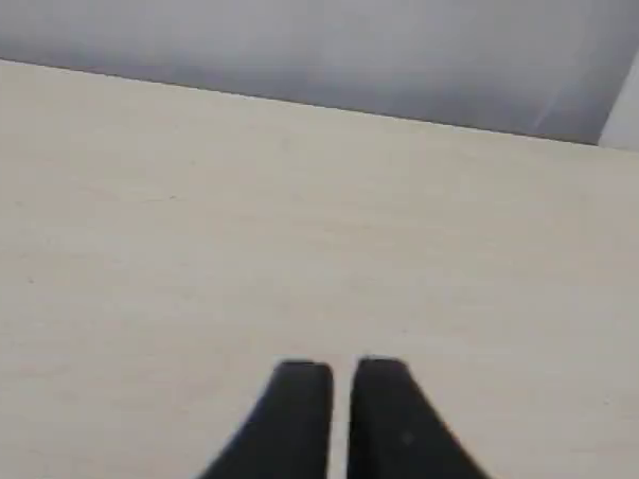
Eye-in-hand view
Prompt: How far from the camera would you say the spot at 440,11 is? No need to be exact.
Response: around 69 centimetres

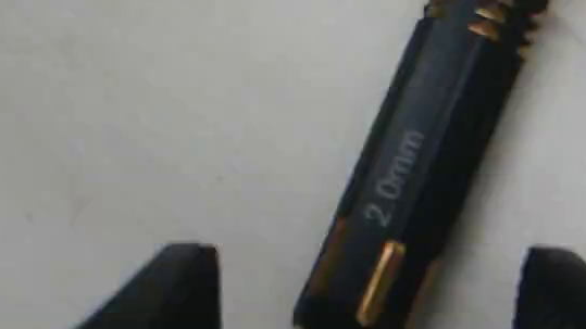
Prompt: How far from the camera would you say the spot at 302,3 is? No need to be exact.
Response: around 17 centimetres

